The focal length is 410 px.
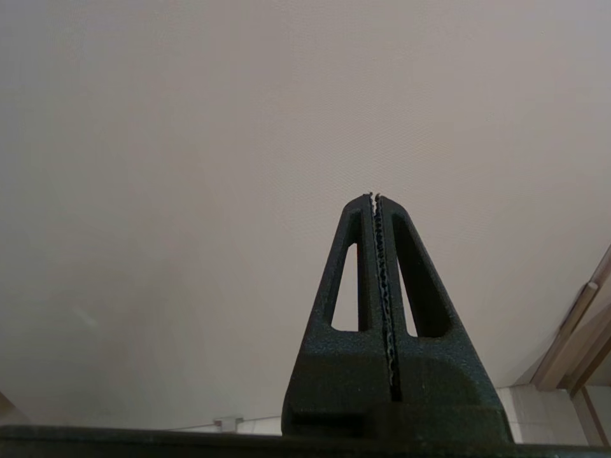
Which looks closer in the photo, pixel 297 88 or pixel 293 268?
pixel 297 88

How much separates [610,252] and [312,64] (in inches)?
18.77

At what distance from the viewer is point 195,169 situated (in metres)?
0.420

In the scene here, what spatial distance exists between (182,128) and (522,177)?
1.176 feet

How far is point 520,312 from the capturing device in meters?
0.609

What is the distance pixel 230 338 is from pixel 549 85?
52.3 centimetres

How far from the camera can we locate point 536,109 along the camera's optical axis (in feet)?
1.263

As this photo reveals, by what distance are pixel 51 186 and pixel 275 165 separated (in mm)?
228

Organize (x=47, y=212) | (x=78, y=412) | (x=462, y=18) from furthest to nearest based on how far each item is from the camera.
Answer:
1. (x=78, y=412)
2. (x=47, y=212)
3. (x=462, y=18)

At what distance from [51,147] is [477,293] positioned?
21.31 inches

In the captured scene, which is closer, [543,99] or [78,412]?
[543,99]

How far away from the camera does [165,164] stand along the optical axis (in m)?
0.416

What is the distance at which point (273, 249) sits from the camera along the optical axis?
19.61 inches

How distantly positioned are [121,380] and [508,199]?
0.648m

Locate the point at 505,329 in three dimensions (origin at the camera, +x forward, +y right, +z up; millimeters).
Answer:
(639, 323, -163)

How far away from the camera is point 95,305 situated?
563 mm

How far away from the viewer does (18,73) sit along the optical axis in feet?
1.169

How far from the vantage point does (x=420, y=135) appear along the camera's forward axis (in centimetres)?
40.2

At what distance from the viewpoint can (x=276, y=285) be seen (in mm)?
542

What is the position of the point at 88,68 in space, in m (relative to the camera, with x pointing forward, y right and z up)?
(0.354, -0.181, 0.134)

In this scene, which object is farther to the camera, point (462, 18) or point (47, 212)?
point (47, 212)

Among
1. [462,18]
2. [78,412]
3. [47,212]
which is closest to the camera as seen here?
[462,18]

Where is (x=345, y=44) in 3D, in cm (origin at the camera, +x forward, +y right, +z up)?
(34.4, 3.4, 15.5)
